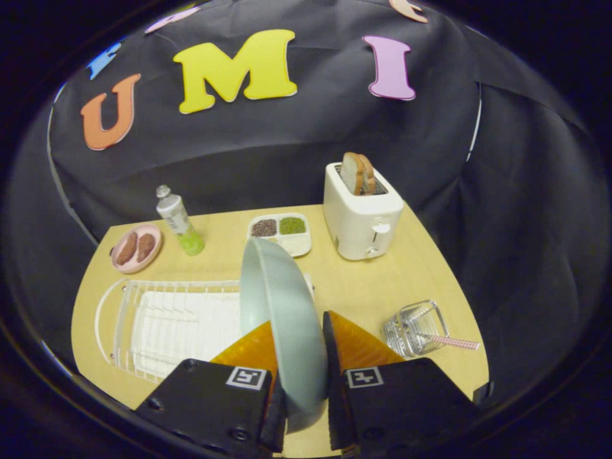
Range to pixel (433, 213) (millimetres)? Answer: The depth is 845 millimetres.
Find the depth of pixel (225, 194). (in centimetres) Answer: Estimated at 63.2 centimetres.
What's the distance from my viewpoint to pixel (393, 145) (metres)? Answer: About 0.572 metres from the camera.
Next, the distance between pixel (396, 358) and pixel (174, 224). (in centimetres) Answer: approx 48.3 centimetres
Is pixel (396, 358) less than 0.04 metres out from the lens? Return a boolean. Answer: False
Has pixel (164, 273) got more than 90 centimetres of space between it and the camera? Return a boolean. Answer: False
